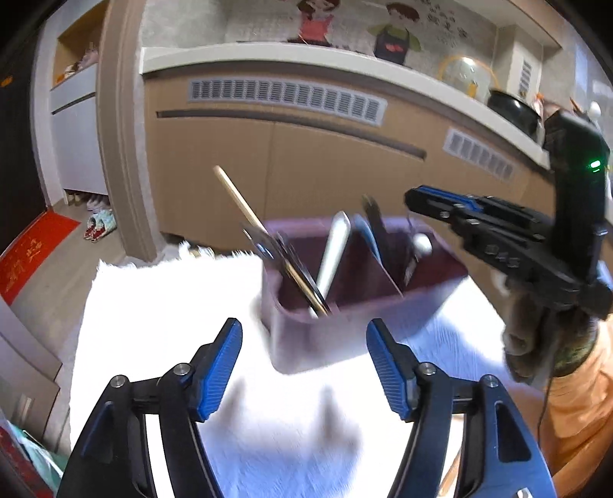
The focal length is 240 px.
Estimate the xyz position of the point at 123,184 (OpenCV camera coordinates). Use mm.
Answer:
(-659, -277, 637)

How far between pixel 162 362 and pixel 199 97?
0.729 meters

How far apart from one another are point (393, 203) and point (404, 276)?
0.505 m

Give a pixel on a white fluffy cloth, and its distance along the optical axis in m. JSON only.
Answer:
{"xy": [161, 326], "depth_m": 0.206}

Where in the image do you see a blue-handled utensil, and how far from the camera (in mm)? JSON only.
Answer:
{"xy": [370, 238], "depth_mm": 199}

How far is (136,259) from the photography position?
2.922 feet

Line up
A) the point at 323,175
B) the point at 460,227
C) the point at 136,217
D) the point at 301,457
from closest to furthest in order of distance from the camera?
the point at 460,227 < the point at 301,457 < the point at 323,175 < the point at 136,217

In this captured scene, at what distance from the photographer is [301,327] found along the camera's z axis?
0.135 m

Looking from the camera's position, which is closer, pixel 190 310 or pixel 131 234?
pixel 190 310

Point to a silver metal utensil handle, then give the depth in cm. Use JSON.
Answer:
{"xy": [335, 253], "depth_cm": 19.8}

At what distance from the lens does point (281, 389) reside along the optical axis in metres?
0.188

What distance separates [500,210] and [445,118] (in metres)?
0.541

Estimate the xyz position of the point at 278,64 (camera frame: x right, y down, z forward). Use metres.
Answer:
(-0.072, -0.525, 0.467)

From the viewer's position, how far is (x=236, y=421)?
0.158 metres

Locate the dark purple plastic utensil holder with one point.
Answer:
(356,307)

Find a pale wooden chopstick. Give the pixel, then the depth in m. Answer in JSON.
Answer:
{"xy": [238, 199], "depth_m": 0.158}

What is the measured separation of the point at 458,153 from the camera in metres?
0.533

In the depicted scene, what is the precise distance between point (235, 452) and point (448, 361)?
25.0 centimetres

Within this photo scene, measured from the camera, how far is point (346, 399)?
0.622ft

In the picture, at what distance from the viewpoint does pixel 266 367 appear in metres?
0.202

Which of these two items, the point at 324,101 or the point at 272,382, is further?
the point at 324,101

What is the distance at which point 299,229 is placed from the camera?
18.9 centimetres
